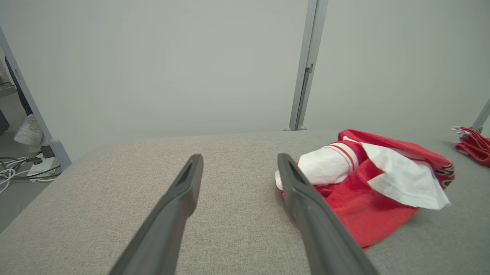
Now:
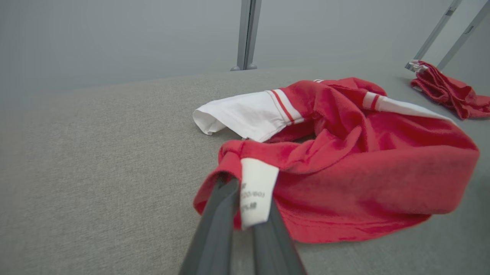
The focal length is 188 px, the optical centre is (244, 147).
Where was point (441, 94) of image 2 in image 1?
[487, 156]
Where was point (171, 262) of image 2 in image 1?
[247, 245]
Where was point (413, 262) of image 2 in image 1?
out of view
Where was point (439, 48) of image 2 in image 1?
out of view
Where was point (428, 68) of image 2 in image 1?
[470, 134]
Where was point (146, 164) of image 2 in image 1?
[230, 184]
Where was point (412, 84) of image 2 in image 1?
[456, 147]
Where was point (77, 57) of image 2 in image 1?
[176, 116]
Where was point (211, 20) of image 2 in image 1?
[272, 94]
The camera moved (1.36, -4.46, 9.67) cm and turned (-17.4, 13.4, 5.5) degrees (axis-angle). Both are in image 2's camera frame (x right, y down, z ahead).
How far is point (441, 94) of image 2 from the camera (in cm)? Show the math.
Same point in image 1: (487, 156)
Lens distortion: too large to triangulate
Depth ≈ 36.2 cm
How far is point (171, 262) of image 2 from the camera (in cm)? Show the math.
Same point in image 1: (247, 245)
Lens distortion: small
With the camera's turn undone = (247, 245) rotated by (17.4, -13.4, -5.5) degrees = (210, 183)
Shift in y = 183 − 262 = -79 px
Pixels from centre = 183 − 147 = 36 px
Depth = (focal length × move down − pixels from centre × move ahead) / shift = (188 × (-4.46) − 36 × 9.67) / (-79) = (-838.48 − 348.12) / (-79) = -1186.6 / (-79) = 15.0 cm
